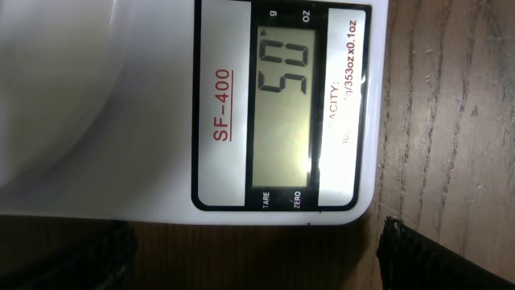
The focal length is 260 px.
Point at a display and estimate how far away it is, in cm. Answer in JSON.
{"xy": [282, 163], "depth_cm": 8.9}
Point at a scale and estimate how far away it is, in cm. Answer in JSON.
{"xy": [231, 135], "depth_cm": 8.7}
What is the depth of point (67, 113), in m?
0.078
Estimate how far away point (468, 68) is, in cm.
9.9
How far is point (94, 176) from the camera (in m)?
0.087
